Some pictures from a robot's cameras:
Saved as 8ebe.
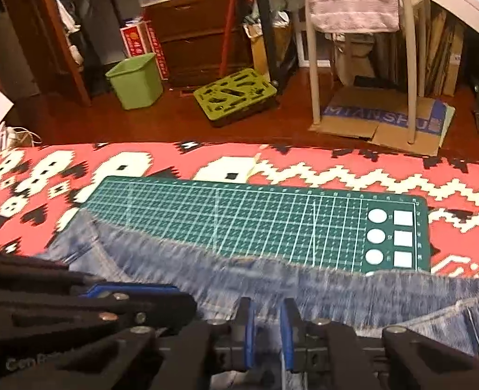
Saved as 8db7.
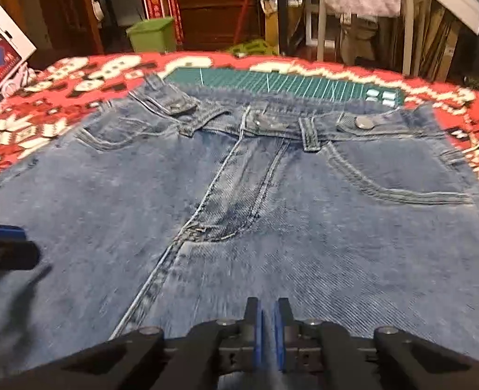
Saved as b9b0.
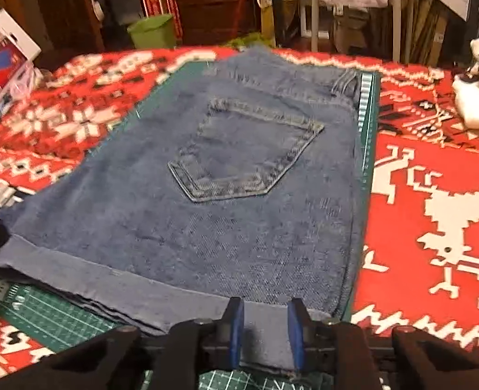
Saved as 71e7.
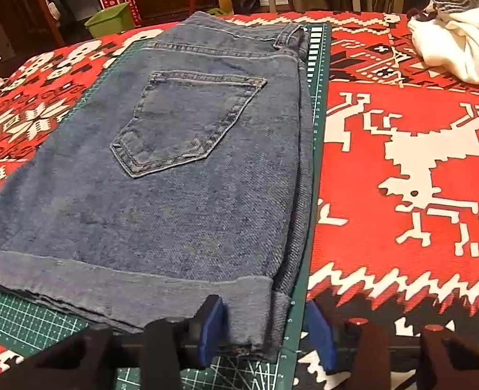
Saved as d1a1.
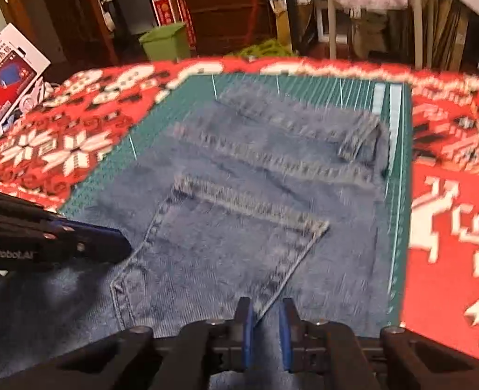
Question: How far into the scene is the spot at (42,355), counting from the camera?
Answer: 17.3 centimeters

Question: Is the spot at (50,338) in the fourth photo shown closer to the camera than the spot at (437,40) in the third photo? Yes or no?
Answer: Yes

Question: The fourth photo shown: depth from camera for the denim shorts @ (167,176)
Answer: 24.2 centimeters

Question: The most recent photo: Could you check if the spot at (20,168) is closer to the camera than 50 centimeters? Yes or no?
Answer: Yes

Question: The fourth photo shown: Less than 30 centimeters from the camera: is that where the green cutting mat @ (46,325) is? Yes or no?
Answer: Yes

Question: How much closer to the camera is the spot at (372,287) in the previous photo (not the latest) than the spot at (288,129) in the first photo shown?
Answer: 109.1 centimeters

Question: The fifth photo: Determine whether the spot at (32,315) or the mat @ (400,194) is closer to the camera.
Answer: The spot at (32,315)

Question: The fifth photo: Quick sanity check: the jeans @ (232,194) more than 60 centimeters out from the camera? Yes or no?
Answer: No

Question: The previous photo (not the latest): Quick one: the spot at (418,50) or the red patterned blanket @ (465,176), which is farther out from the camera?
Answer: The spot at (418,50)

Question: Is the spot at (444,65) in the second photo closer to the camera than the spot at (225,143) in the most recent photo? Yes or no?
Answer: No

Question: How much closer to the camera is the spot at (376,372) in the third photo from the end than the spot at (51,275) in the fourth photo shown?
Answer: 13.9 centimeters

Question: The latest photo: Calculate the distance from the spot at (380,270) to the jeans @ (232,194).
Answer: 11.3 centimeters

